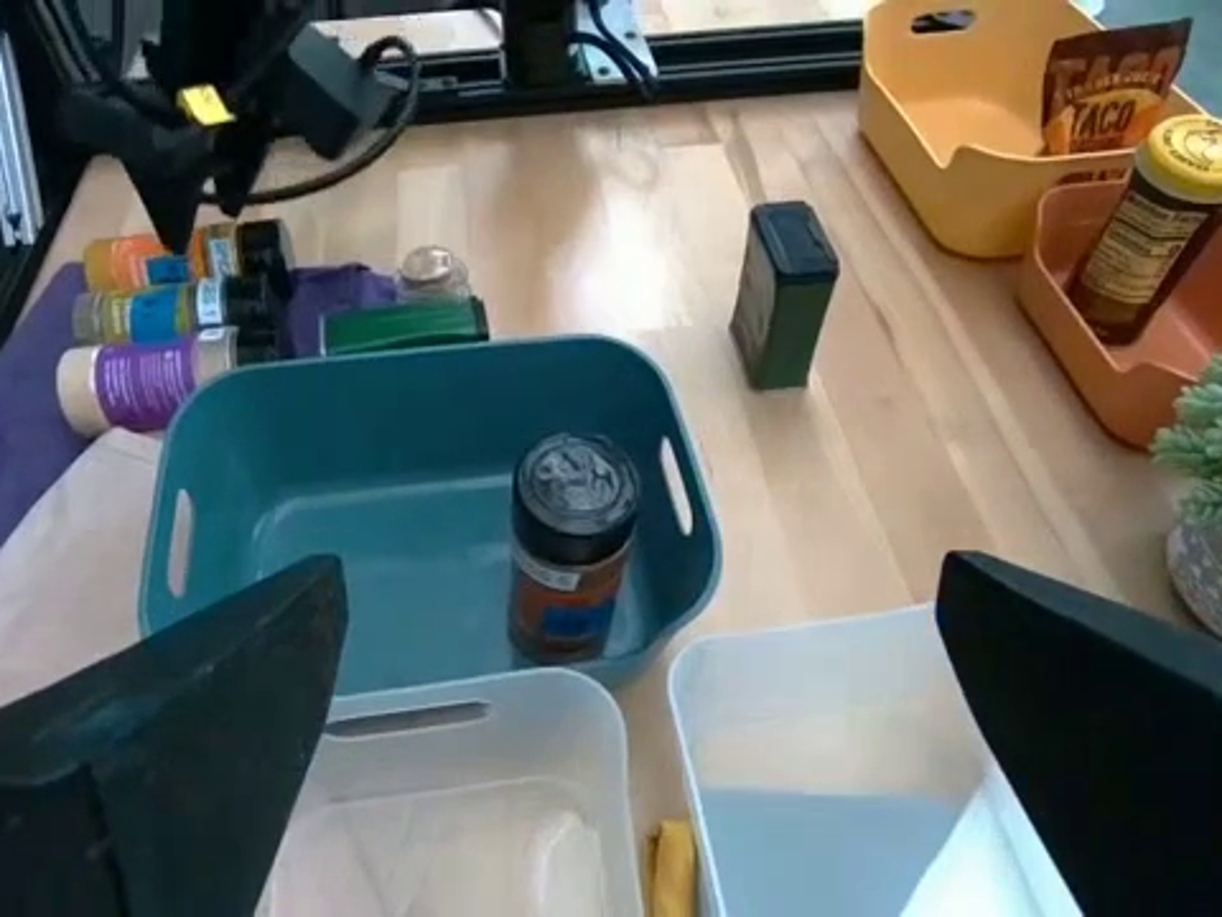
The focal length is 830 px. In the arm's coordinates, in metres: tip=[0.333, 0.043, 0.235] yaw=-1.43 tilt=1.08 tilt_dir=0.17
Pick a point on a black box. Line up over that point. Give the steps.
Black box: pixel (790, 255)
Spot straight below the gripper: below the image
Offset right in the image ≈ 0.094 m
Offset up in the image ≈ 0.285 m
Image right, in the arm's axes = (cos(yaw), sin(yaw)) = (cos(-1.43), sin(-1.43)) = (0.140, -0.990)
Image up, in the arm's axes = (-sin(yaw), cos(yaw)) = (0.990, 0.140)
Move = offset right × image right + offset up × image up = 0.094 × (0.140, -0.990) + 0.285 × (0.990, 0.140) = (0.295, -0.053) m
Goal = tip + move = (0.333, 0.043) + (0.295, -0.053) = (0.628, -0.010) m
Distance to move = √(0.295² + (-0.053)²) = 0.300 m
Lined up already (within 0.02 m)? 0.300 ≥ 0.02, so no
